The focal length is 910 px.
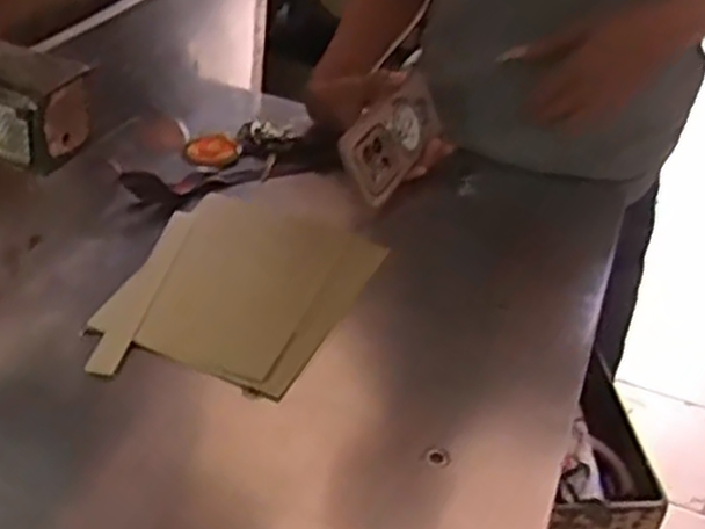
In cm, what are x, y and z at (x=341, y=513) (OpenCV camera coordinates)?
(-1.5, 32.0, 118.4)

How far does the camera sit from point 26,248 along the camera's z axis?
2.281ft

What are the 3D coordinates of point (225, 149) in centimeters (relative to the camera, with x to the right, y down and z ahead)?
(-12.3, -11.2, 87.9)

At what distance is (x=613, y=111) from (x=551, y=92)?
0.237 ft

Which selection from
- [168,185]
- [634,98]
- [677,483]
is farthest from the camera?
[677,483]

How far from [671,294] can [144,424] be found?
4.351 feet

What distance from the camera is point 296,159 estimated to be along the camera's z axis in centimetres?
89.4

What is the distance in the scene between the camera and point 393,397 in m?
1.098

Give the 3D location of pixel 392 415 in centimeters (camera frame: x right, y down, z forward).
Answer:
(4.8, 18.4, 111.7)

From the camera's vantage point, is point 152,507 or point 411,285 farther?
point 152,507

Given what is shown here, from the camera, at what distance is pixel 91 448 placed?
1087 millimetres

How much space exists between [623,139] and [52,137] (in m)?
0.586

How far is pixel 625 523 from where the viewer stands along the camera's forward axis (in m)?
0.771

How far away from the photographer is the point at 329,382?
1.102 meters

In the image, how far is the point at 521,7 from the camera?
1.057 metres

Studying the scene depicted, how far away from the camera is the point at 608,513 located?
2.507 feet

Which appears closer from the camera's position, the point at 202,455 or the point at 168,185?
the point at 168,185

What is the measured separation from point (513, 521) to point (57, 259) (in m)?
0.706

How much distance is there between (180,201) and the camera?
786 mm

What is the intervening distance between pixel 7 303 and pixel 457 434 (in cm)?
60.8

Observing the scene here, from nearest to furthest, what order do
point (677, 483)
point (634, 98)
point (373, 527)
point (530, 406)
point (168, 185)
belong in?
point (168, 185)
point (634, 98)
point (530, 406)
point (373, 527)
point (677, 483)

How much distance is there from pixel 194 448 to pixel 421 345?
0.315 metres

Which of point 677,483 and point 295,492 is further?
point 677,483
